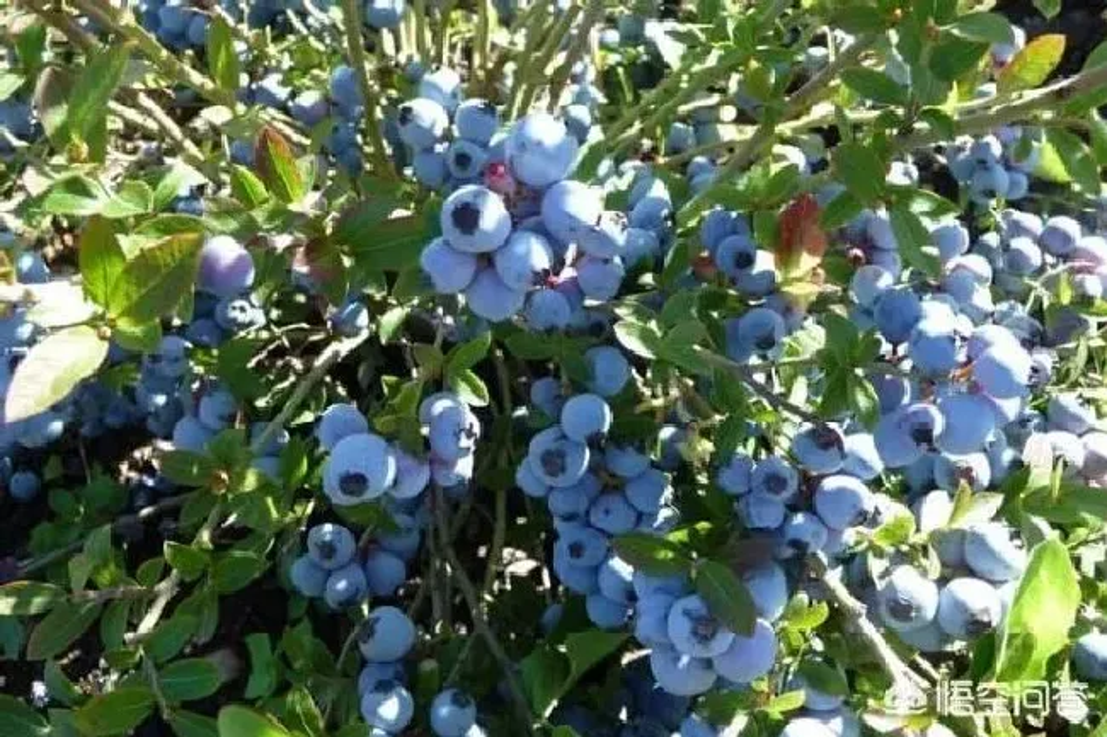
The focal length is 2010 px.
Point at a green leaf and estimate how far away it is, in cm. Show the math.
Position in the image: (1038, 615)
Endpoints: (1010, 681), (1063, 543)
Apparent span = √((1063 - 1010)² + (681 - 543)²) = 148 px
True span ≈ 2.8 cm
Depth = focal length · true span / apparent span = 2010 · 2.8 / 148 = 38.0 cm
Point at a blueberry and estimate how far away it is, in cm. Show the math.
Position in the image: (358, 468)
Endpoints: (327, 494), (387, 445)
Apparent span = √((387 - 327)² + (494 - 445)²) = 77 px
True span ≈ 1.6 cm
Depth = focal length · true span / apparent span = 2010 · 1.6 / 77 = 41.8 cm
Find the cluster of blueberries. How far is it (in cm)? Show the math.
Position in the image: (542, 234)
Endpoints: (421, 259), (671, 206)
Apparent span = √((671 - 421)² + (259 - 206)²) = 256 px
True span ≈ 5.0 cm
Depth = focal length · true span / apparent span = 2010 · 5.0 / 256 = 39.3 cm
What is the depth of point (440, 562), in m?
0.488
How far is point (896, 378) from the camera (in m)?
0.415
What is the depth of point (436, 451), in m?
0.419
